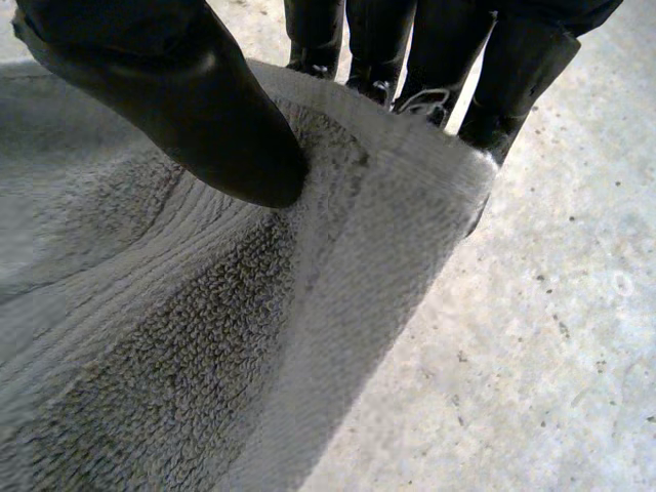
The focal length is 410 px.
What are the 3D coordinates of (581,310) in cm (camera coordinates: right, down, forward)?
(40.4, 10.6, 62.9)

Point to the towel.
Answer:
[186, 339]

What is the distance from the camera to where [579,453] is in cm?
54.0

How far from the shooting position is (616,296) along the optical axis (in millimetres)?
651

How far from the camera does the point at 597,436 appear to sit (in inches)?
21.83

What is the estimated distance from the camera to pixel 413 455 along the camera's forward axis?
19.52 inches

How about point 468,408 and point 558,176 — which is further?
point 558,176

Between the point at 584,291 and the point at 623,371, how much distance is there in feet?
0.416

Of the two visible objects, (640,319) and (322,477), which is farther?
(640,319)

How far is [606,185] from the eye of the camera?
2.449 feet

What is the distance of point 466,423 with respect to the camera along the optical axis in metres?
0.524

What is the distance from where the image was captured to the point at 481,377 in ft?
1.811

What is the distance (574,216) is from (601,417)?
32.6cm

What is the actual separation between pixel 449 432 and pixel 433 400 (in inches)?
1.69

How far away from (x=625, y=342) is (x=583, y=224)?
20.2 centimetres

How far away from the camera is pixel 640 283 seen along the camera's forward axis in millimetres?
671

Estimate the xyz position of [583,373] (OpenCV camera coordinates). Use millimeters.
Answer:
(381, 192, 587)

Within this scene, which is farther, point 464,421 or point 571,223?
point 571,223
